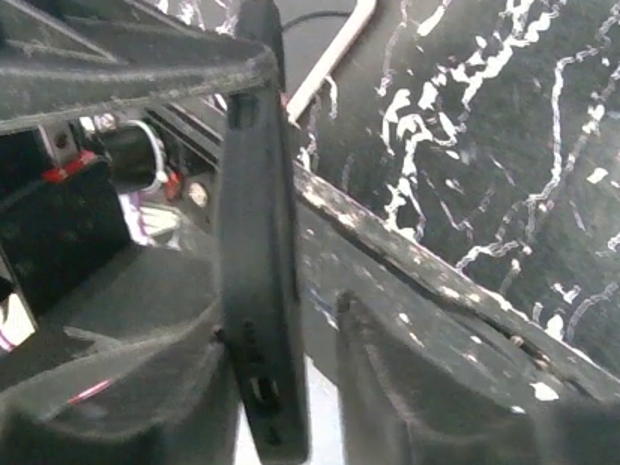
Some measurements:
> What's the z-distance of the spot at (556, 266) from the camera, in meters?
0.305 m
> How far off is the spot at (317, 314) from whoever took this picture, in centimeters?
44.9 cm
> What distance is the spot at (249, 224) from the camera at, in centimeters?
10.4 cm
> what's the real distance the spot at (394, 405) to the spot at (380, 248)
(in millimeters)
317 mm
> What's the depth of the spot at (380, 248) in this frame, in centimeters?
39.2 cm
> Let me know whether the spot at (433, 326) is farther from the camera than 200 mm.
yes
